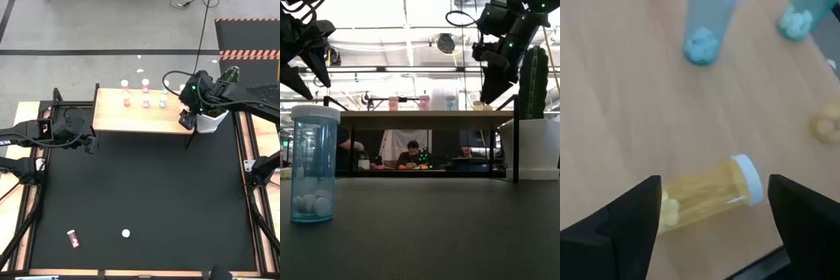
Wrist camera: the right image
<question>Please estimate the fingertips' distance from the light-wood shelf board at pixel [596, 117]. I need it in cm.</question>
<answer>Around 8.2 centimeters</answer>
